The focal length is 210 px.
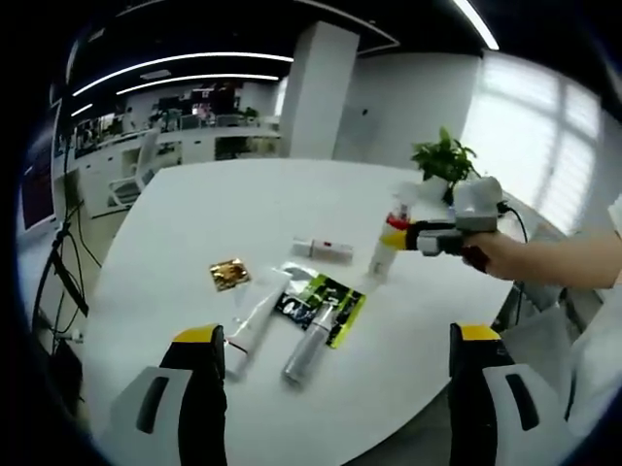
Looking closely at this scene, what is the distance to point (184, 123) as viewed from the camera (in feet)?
8.264

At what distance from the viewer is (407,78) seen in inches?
82.35

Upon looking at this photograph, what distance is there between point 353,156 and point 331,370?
3.458 m

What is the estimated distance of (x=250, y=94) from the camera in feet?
13.219

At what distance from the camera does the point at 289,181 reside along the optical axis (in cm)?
76.5

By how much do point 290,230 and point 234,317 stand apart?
277 mm

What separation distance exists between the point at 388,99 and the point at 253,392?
3.334 metres

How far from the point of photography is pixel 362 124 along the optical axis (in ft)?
9.612

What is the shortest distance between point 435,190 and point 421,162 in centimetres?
16.5

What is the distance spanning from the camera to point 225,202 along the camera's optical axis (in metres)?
0.537

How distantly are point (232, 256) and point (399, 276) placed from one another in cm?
33.9

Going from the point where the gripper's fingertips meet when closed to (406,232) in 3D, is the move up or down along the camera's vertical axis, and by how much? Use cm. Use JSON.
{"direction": "up", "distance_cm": 6.1}

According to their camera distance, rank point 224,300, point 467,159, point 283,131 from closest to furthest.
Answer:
point 224,300, point 467,159, point 283,131

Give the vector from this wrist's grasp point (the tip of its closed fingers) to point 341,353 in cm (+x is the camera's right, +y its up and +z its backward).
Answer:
(1.6, -10.5, -12.5)

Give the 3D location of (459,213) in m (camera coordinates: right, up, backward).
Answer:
(0.172, 0.035, -0.238)

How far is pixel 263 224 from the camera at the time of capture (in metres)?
0.477

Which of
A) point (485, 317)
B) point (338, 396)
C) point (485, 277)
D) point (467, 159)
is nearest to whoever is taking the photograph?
point (338, 396)

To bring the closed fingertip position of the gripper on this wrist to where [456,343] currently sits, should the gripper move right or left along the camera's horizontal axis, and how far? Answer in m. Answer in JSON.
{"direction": "right", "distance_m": 0.068}

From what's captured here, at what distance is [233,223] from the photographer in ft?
1.492

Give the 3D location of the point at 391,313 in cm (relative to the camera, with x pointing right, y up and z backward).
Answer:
(10.2, -12.5, -32.4)

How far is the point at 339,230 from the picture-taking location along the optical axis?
0.521 m

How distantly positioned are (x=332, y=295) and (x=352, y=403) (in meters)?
0.180

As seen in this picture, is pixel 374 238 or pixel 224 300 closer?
pixel 224 300

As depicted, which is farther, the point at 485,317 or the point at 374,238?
the point at 374,238

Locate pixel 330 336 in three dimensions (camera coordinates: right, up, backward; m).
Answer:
(-0.001, -0.137, -0.269)

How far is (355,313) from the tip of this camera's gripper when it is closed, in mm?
204

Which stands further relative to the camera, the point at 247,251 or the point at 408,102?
the point at 408,102
